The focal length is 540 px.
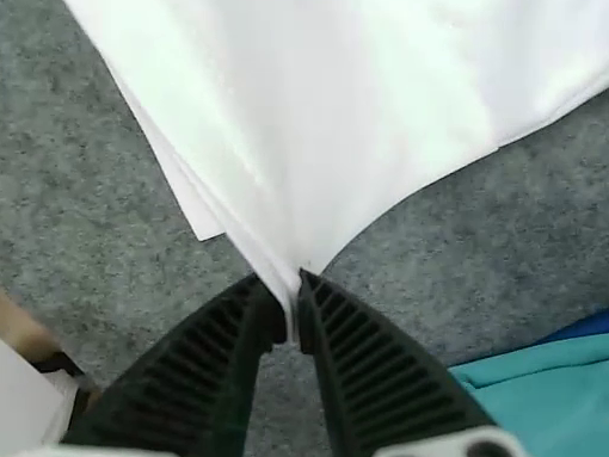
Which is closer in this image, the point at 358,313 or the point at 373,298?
the point at 358,313

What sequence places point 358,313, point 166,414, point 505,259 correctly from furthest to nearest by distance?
point 505,259, point 358,313, point 166,414

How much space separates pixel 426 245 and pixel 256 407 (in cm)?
10.9

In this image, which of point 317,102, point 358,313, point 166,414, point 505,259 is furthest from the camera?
point 505,259

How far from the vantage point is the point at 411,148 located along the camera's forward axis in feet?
0.57

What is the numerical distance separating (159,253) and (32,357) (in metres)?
0.08

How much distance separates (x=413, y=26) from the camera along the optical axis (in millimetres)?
161

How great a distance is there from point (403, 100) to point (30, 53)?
0.396ft

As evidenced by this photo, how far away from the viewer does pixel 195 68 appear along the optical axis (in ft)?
0.53

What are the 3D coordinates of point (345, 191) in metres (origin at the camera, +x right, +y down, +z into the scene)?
(0.014, -0.012, 0.177)

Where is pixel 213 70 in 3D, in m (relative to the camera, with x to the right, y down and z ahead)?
(-0.027, -0.047, 0.160)

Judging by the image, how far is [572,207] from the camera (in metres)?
0.20

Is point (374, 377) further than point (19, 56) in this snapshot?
No

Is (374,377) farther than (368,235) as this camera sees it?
No

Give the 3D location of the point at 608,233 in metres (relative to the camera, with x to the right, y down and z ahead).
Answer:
(0.116, 0.002, 0.203)

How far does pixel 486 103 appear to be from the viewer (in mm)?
168

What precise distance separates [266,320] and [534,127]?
11.2cm

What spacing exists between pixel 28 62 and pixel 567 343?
220 mm

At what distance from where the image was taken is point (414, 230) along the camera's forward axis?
0.20 m

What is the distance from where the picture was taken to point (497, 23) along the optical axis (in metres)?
0.16

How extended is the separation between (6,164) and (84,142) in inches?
1.17

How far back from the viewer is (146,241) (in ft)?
0.68

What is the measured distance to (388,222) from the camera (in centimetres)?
20.2
